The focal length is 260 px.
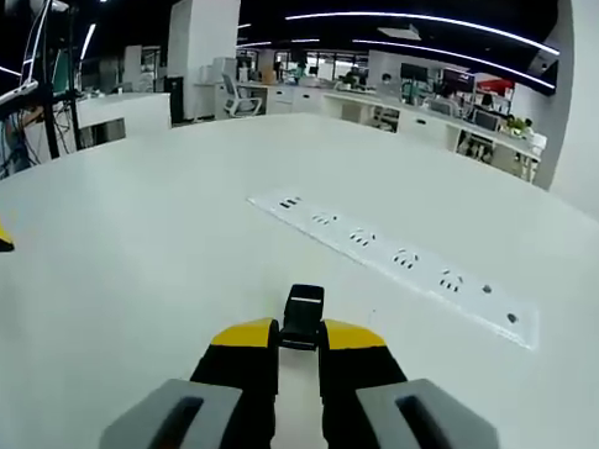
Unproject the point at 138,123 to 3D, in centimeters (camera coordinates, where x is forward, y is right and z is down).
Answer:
(156.7, -120.7, -73.7)

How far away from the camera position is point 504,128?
273.0 cm

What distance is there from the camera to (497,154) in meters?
2.808

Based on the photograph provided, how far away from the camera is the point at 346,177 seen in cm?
33.6

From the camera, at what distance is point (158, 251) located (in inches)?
7.03

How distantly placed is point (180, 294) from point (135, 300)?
32 mm

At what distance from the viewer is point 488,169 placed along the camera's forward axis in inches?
19.42

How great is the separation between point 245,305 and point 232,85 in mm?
3376

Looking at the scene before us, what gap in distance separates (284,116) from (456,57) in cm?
505.7

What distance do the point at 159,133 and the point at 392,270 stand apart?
1.814 ft

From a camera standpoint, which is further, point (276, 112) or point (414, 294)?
point (276, 112)

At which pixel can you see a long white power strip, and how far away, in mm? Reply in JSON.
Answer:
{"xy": [399, 264], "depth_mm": 189}

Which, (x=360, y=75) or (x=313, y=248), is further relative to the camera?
(x=360, y=75)

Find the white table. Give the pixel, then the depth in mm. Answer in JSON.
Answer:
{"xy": [152, 274], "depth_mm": 157}

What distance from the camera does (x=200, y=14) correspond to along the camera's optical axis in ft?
10.387

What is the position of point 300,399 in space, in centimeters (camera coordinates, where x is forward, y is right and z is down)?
(10.0, 0.1, 8.1)

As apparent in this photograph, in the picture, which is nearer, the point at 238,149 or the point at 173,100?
the point at 238,149

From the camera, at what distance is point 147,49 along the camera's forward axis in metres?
3.899

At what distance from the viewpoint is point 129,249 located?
174 mm
